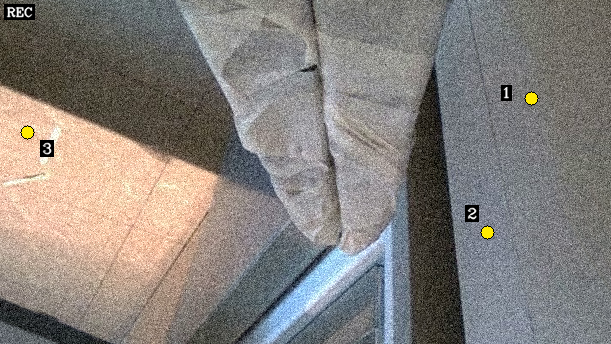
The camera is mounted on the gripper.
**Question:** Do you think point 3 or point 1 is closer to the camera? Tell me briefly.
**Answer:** Point 1 is nearer.

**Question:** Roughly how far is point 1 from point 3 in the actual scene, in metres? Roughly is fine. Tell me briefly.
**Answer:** About 1.6 m.

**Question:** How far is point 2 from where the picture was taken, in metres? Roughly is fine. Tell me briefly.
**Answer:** About 0.4 m.

